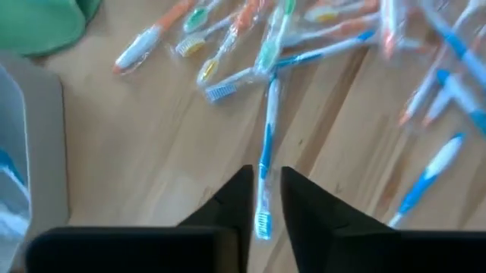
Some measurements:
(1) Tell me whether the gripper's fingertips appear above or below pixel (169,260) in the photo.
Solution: above
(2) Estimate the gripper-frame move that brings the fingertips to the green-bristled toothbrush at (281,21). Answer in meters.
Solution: right 0.026 meters, up 0.082 meters, forward 0.173 meters
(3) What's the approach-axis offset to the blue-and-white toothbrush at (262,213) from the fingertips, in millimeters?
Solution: 127 millimeters
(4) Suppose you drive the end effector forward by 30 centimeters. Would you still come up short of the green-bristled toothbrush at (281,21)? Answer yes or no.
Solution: no
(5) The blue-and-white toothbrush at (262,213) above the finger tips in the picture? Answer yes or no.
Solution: no
